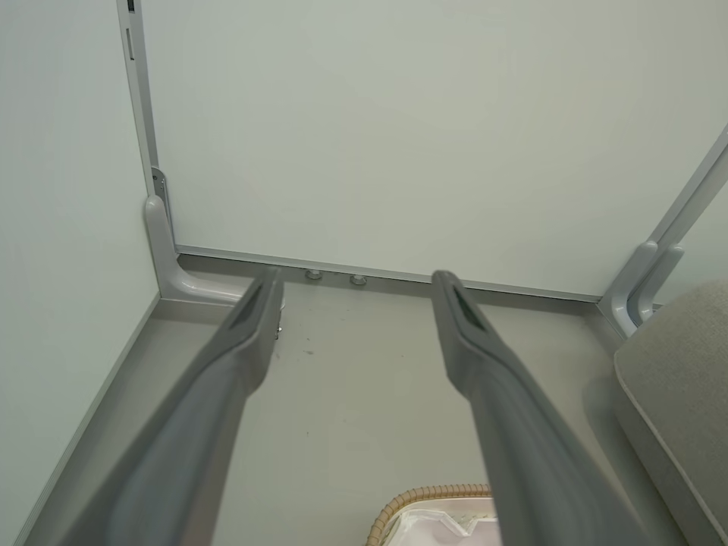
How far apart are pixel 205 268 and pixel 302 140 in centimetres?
36.4

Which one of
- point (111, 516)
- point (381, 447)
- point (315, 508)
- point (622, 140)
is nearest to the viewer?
point (111, 516)

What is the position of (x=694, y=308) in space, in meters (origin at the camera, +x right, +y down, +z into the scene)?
(0.463, 0.050, 0.521)

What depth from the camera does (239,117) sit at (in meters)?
0.562

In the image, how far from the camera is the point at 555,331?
853 mm

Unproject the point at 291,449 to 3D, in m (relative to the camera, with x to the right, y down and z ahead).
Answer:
(-0.105, 0.257, 0.535)

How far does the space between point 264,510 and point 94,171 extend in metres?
0.458

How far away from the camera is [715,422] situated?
46.0 centimetres

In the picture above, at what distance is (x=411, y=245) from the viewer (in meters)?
0.738

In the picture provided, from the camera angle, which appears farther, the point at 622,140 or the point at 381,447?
the point at 622,140

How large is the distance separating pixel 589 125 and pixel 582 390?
49.1 centimetres

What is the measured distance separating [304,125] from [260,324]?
0.558 metres

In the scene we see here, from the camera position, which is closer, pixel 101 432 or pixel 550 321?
pixel 101 432

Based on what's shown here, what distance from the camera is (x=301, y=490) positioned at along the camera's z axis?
496 mm

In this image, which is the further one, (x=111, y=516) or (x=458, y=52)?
(x=458, y=52)

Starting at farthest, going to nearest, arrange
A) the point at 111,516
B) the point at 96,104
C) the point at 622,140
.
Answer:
the point at 622,140 → the point at 96,104 → the point at 111,516

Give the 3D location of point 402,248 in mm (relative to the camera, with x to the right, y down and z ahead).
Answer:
(77, -50, 742)

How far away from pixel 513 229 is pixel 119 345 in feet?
2.292

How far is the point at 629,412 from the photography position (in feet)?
1.942

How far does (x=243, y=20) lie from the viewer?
0.481 meters

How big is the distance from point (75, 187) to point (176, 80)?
10.43 inches

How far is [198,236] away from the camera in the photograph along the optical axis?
0.694 metres

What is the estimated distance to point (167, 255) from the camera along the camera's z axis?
563 millimetres
